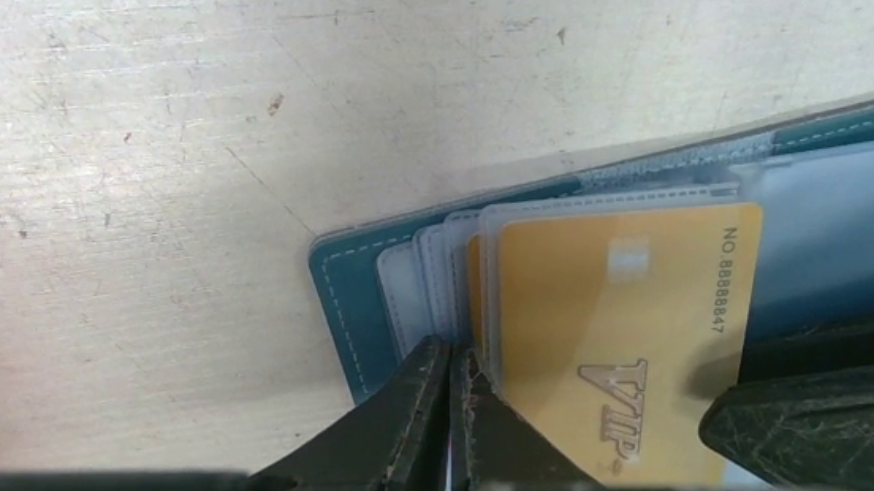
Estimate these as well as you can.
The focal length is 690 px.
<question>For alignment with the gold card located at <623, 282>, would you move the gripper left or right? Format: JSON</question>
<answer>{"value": "right"}</answer>
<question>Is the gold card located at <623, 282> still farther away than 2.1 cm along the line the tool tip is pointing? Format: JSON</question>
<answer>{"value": false}</answer>
